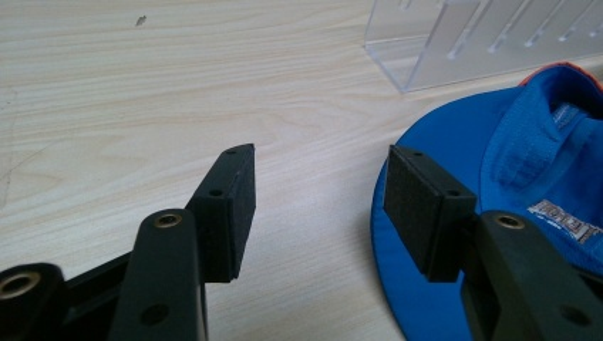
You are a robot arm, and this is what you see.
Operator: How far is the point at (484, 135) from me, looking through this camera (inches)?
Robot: About 6.8in from the camera.
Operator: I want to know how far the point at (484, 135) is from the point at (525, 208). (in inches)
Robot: It comes to 1.9in.
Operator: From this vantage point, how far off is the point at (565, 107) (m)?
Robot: It's 0.194m away.
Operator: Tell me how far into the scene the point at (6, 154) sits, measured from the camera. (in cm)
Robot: About 16.4cm from the camera.
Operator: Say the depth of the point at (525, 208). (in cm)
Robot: Roughly 17.4cm from the viewpoint.
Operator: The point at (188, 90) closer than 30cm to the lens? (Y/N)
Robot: Y
